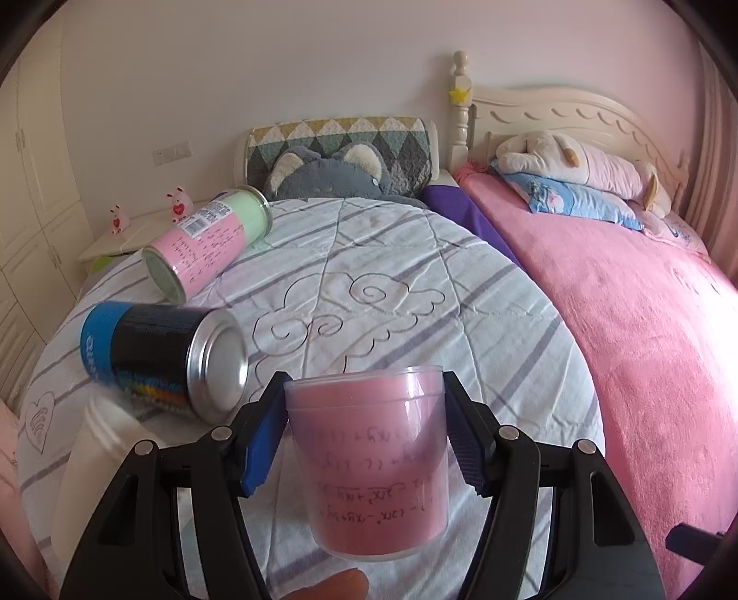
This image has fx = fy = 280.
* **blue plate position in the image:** no blue plate visible
